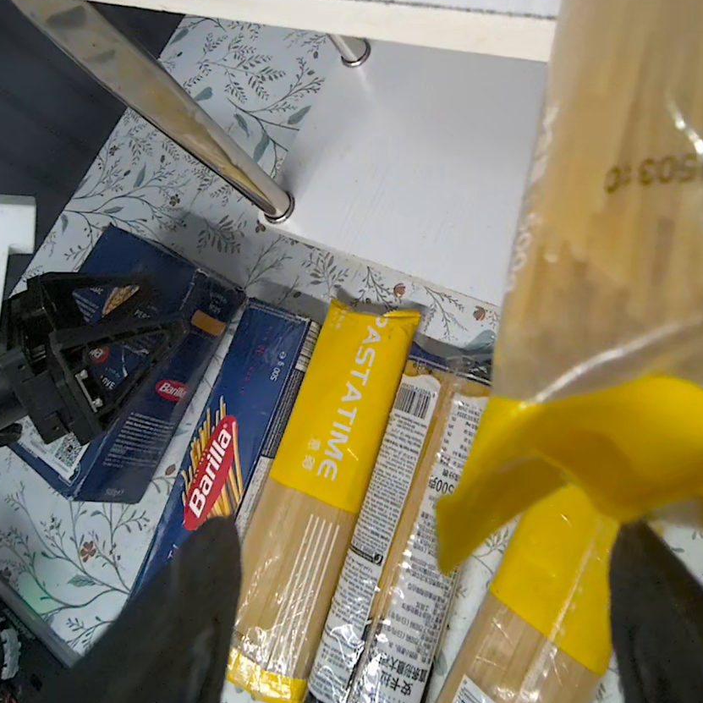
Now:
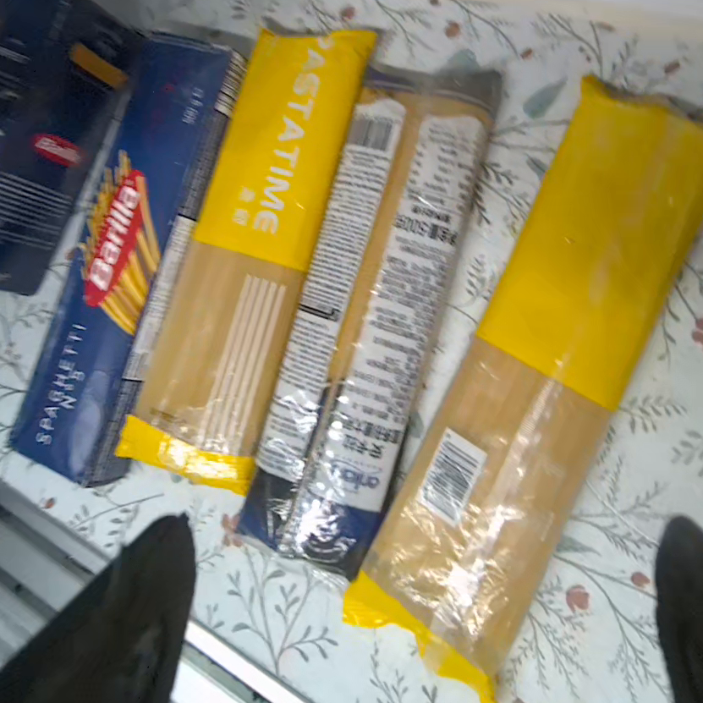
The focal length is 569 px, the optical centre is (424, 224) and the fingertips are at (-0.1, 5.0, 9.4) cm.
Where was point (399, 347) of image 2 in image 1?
[428, 594]
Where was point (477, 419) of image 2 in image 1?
[489, 669]
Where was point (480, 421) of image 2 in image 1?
[492, 672]
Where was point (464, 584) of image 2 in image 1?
out of view
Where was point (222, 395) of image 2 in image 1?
[283, 621]
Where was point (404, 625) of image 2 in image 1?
out of view
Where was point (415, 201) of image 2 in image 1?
[445, 466]
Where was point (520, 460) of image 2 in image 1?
out of view
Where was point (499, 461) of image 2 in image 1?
out of view
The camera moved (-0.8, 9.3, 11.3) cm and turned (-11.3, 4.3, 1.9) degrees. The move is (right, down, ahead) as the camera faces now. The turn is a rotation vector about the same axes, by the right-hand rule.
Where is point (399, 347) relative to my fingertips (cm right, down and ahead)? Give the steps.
In image 1: (428, 594)
Lens distortion: small, but non-square pixels can throw off triangulation
Depth by eye ≈ 31.2 cm
Right of the camera ≈ -1.4 cm
Down from the camera ≈ 6.3 cm
Offset = (right, down, depth) − fingertips = (-1.4, 6.3, 31.2) − (-0.1, 5.0, 9.4) = (-1.3, 1.3, 21.8) cm
Is that point where the fingertips would close? no
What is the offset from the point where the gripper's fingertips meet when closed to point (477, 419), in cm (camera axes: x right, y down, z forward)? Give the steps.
In image 1: (489, 669)
Lens distortion: small, but non-square pixels can throw off triangulation
Depth by eye ≈ 29.0 cm
Right of the camera ≈ 2.7 cm
Down from the camera ≈ 9.3 cm
Offset = (right, down, depth) − fingertips = (2.7, 9.3, 29.0) − (-0.1, 5.0, 9.4) = (2.8, 4.3, 19.6) cm
Is that point where the fingertips would close? no
